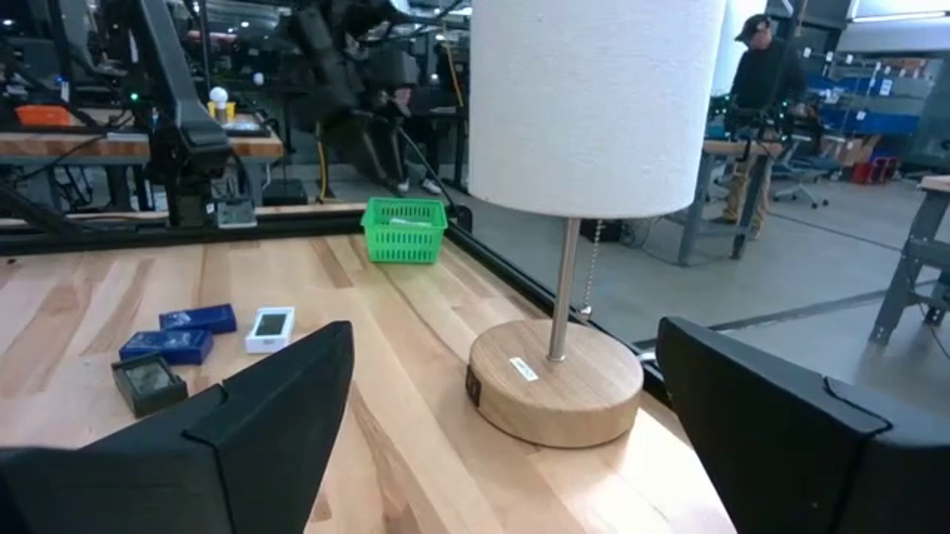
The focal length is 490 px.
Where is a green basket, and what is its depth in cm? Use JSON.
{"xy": [404, 245], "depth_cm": 64.6}
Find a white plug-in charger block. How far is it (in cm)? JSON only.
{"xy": [269, 335], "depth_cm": 43.0}
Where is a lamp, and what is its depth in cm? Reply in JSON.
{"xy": [591, 71], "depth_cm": 25.3}
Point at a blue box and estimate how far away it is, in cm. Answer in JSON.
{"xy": [183, 346], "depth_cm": 40.1}
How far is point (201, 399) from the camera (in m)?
0.07
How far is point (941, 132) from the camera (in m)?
4.68
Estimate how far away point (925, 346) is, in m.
2.42
